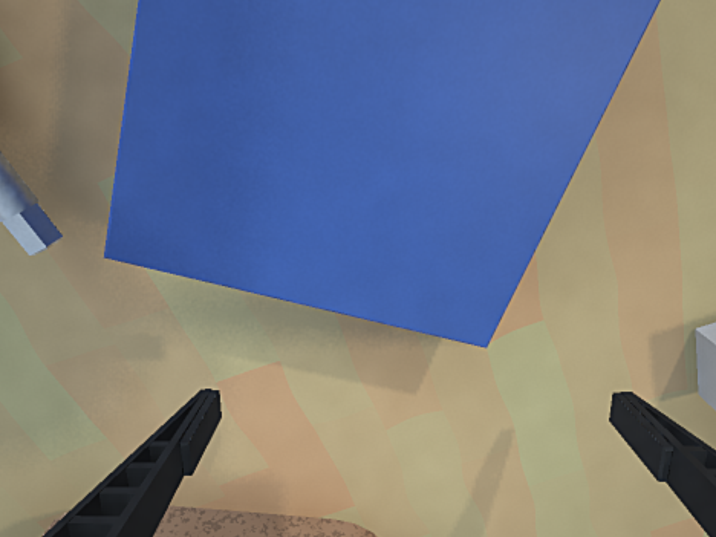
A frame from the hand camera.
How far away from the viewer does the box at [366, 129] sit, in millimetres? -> 94 millimetres
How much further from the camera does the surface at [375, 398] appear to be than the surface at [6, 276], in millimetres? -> 29 millimetres
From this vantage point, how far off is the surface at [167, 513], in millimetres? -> 176 millimetres
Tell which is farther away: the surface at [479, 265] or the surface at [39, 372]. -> The surface at [39, 372]
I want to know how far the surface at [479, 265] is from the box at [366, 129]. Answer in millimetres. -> 38 millimetres
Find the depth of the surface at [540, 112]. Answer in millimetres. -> 95 millimetres
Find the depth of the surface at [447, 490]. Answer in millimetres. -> 188 millimetres
